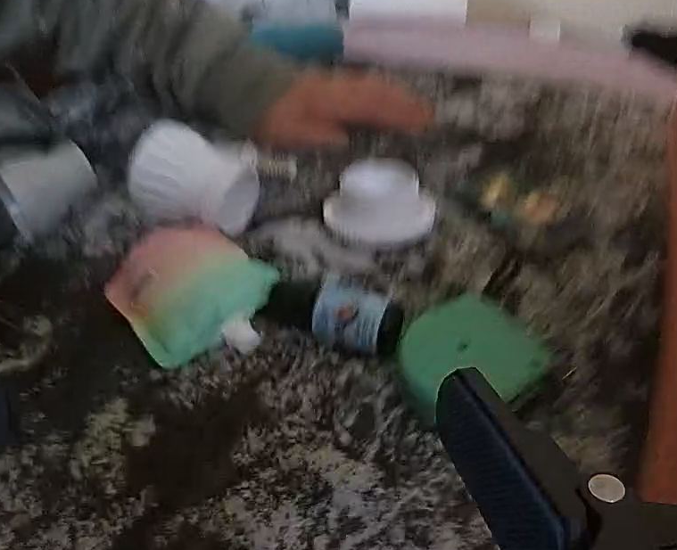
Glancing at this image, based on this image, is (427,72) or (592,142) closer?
(592,142)

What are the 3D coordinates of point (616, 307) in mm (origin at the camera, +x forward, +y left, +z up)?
(252, -142, -19)

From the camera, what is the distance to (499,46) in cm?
51.8

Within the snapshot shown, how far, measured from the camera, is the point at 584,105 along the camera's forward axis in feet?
1.347

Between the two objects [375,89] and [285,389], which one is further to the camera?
[375,89]

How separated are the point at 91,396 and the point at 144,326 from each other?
44mm

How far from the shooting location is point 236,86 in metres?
0.386

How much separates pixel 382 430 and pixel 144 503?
0.314ft

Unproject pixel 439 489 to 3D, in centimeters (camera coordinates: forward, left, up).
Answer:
(19.1, -4.0, -7.9)

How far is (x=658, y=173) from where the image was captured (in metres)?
0.336

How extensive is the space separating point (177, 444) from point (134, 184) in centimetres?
16.4

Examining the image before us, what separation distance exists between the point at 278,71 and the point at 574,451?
33.0 cm

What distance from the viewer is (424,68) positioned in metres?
0.485

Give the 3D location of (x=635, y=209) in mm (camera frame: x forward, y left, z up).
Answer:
(309, -190, 35)

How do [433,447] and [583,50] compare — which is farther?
[583,50]

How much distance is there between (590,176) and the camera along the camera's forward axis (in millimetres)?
337

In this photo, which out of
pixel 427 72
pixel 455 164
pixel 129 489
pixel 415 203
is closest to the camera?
pixel 129 489

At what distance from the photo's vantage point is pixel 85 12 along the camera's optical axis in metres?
0.318

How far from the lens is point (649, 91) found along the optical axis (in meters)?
0.427

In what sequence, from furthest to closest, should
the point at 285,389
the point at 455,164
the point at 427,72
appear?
the point at 427,72 → the point at 455,164 → the point at 285,389

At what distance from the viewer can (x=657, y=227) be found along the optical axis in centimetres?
29.6

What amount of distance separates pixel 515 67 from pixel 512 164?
179 mm

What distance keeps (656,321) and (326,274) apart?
175 mm
